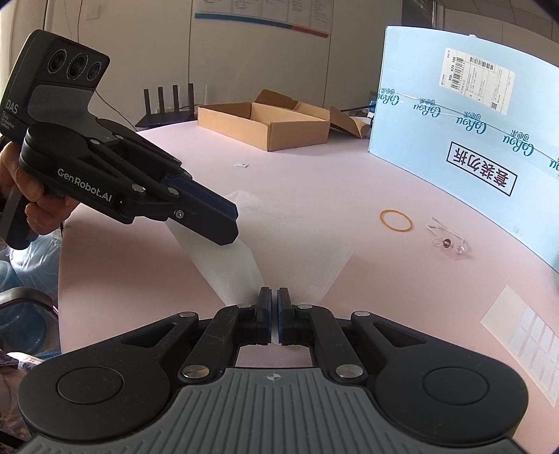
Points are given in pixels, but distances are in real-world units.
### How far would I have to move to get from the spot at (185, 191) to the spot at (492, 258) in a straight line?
approximately 0.326 metres

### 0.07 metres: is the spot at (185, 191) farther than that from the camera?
yes

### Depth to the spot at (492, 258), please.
approximately 0.222 metres

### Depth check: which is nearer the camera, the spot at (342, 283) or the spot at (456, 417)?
the spot at (456, 417)

